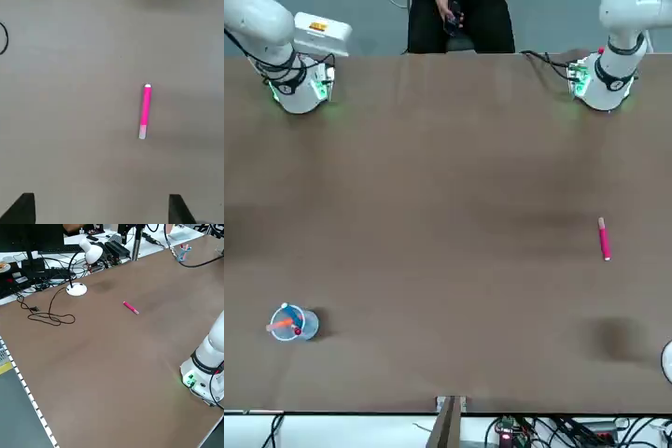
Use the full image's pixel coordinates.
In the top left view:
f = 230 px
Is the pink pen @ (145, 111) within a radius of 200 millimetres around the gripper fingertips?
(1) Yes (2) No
(2) No
